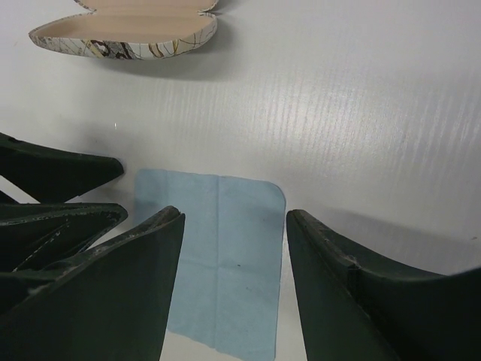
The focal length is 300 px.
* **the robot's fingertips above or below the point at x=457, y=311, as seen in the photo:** above
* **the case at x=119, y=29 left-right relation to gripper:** left
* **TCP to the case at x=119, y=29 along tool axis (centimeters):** 17
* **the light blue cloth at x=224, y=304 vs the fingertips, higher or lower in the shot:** lower
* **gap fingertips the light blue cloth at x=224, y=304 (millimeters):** 108
